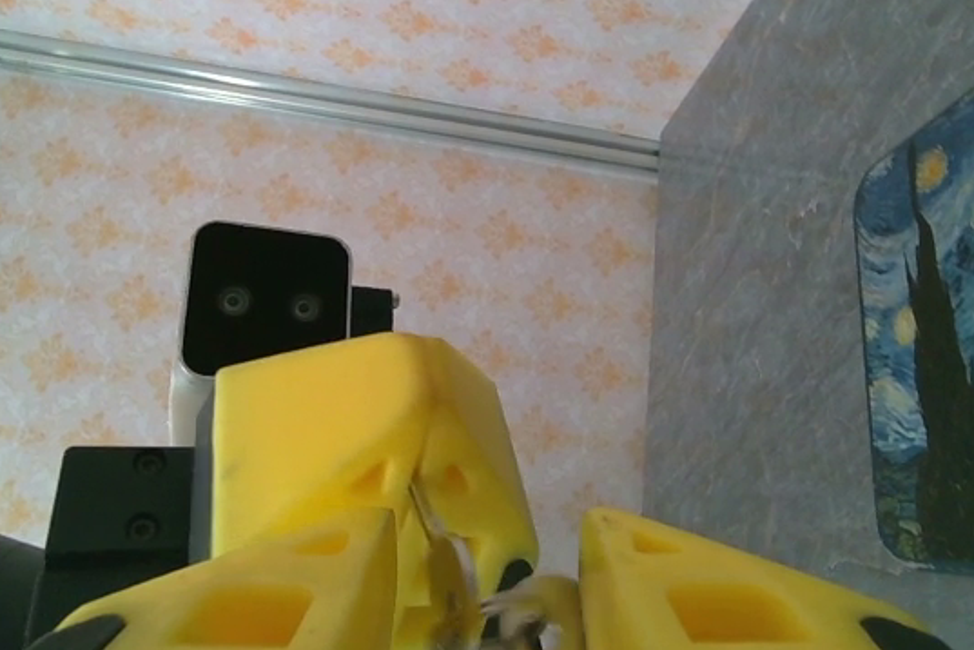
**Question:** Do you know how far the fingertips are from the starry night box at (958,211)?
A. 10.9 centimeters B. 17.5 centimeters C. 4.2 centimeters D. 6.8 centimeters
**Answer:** B.

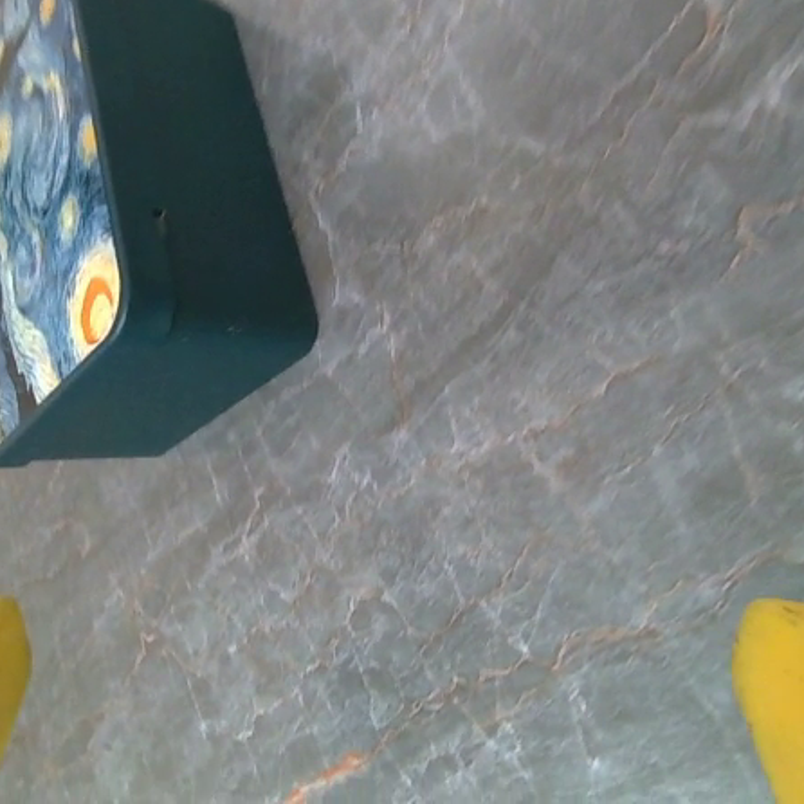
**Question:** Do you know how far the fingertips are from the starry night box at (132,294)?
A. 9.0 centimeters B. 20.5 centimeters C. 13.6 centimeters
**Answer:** C.

